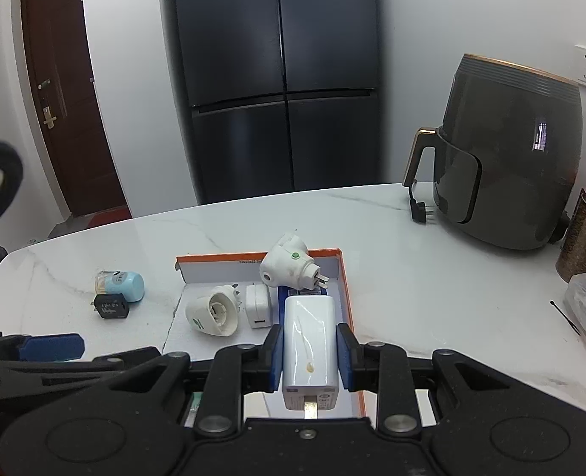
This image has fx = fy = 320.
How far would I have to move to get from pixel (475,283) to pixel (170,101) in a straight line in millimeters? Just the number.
1248
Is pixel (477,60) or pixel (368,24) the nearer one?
pixel (477,60)
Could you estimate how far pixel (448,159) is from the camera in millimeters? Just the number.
456
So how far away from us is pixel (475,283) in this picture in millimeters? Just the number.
399
